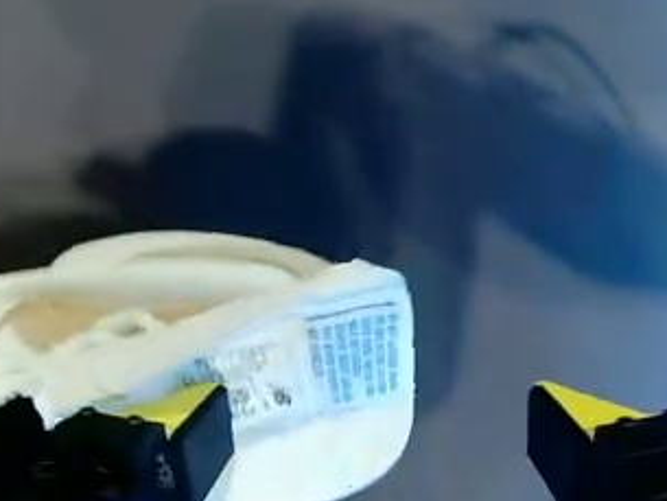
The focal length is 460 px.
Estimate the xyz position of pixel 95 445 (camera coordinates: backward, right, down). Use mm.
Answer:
(-72, -45, 36)

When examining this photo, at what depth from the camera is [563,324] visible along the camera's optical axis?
0.768ft

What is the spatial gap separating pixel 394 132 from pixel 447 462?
0.165 meters

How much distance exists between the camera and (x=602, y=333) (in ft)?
0.810

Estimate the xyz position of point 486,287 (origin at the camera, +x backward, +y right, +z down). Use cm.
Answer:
(-21.5, 7.4, 1.9)

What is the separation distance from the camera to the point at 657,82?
10.23 inches

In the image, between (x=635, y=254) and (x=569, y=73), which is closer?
(x=569, y=73)

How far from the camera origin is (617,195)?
24.5 cm

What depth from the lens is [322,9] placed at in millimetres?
181

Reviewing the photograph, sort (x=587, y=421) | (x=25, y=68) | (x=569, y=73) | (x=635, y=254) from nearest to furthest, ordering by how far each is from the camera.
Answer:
(x=587, y=421) < (x=25, y=68) < (x=569, y=73) < (x=635, y=254)

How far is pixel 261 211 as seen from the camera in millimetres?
179

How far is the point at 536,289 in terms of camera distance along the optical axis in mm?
226

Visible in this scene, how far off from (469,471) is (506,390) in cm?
4.9

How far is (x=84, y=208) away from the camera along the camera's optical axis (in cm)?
15.7

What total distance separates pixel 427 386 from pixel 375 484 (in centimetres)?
5.6

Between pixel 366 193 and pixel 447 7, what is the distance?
10.4 cm

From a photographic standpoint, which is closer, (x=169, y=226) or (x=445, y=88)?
(x=169, y=226)
